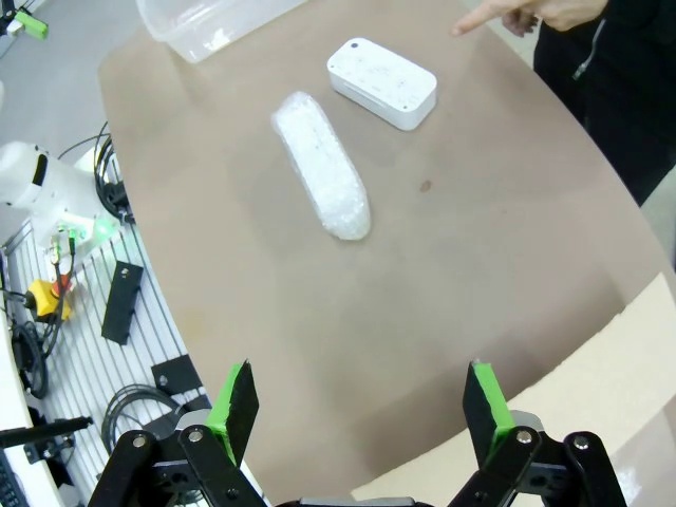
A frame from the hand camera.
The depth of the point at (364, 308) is four hundred twenty-four millimetres.
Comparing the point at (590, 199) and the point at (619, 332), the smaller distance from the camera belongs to the point at (619, 332).
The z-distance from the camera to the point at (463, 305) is four hundred seven millimetres.
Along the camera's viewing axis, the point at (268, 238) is four hundred fifty-eight millimetres out.
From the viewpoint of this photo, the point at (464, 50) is four hundred sixty-six millimetres away.
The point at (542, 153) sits four hundred twenty-two millimetres from the camera.
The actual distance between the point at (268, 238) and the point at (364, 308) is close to one hundred forty-four millimetres.
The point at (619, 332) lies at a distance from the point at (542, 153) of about two hundred fifty-six millimetres.
